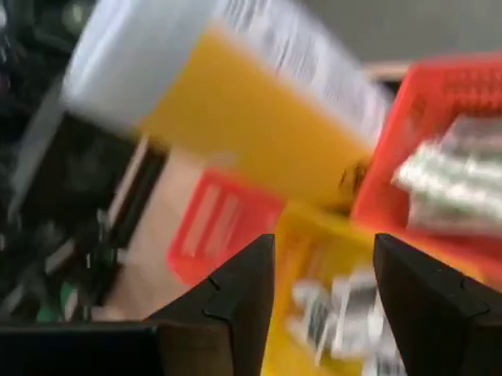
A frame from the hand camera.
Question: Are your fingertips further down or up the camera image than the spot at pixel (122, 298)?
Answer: up

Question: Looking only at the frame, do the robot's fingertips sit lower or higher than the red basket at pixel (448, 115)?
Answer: lower

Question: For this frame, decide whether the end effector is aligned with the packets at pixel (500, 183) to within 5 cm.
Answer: no

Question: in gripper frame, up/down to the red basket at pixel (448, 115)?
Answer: up 2.0 cm

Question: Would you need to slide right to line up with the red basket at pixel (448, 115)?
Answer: yes

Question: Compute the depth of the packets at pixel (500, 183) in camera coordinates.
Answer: 18.1 cm

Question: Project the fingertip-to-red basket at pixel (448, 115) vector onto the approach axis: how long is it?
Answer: 14.3 cm

